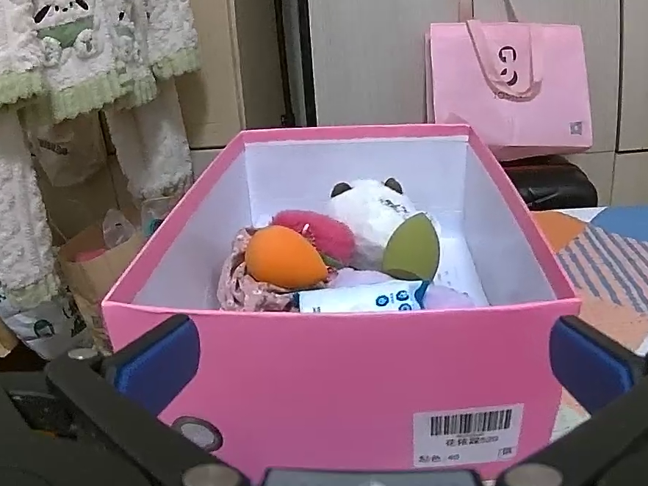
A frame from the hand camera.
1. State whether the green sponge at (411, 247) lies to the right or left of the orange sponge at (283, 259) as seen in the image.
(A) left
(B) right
B
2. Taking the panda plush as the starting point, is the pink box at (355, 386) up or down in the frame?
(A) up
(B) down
B
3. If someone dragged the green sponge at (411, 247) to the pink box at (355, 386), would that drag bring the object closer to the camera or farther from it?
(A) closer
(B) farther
A
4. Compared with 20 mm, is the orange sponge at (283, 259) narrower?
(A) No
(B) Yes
A
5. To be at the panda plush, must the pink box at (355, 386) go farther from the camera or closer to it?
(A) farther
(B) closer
A
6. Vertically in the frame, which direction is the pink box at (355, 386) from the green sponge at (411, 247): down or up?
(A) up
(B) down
B
